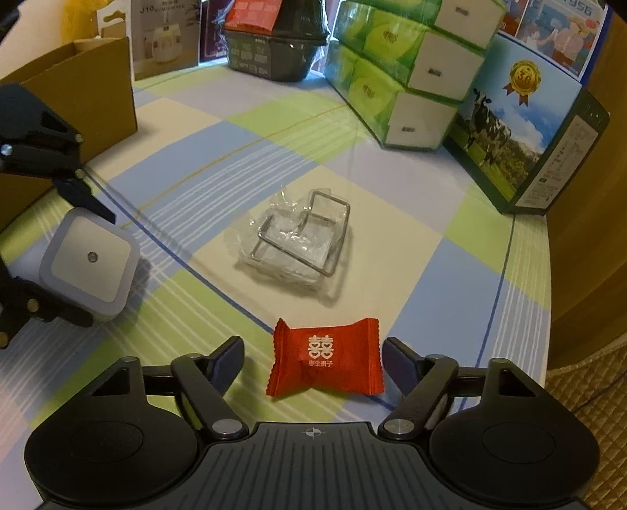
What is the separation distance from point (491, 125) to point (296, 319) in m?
0.34

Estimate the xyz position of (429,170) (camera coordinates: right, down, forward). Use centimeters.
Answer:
(14.4, -12.5, 32.9)

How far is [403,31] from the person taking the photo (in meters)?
0.24

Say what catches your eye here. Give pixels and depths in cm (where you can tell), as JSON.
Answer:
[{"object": "cardboard box", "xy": [84, 90]}, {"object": "wire rack", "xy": [300, 239]}, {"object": "light", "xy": [90, 261], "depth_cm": 14.5}, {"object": "milk carton box", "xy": [521, 133], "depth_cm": 24.9}, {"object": "green tissue packs", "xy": [396, 67], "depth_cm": 26.9}, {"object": "red candy packet", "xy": [325, 359], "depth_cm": 15.4}]

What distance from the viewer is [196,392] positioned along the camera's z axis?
2.77 inches

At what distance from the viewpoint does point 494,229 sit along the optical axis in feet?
0.95

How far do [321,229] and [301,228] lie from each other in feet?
0.04

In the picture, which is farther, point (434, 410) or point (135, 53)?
point (135, 53)

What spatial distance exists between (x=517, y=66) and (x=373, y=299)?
32.8 centimetres

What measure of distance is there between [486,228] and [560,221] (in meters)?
0.29

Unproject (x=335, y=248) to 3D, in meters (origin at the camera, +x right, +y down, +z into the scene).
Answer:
(0.015, -0.015, 0.194)

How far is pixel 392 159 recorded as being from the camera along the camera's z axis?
12.84 inches

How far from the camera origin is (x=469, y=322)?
21.0cm

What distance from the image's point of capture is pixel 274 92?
39.2 cm

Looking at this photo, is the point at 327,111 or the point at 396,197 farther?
the point at 327,111

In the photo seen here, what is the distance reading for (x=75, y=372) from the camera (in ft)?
0.44

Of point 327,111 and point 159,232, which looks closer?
point 159,232

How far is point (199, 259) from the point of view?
0.20 metres
